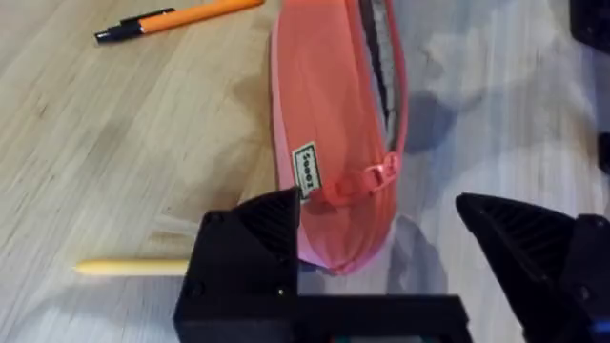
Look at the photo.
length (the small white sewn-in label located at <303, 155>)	3 cm
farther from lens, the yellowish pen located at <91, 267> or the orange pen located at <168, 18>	the orange pen
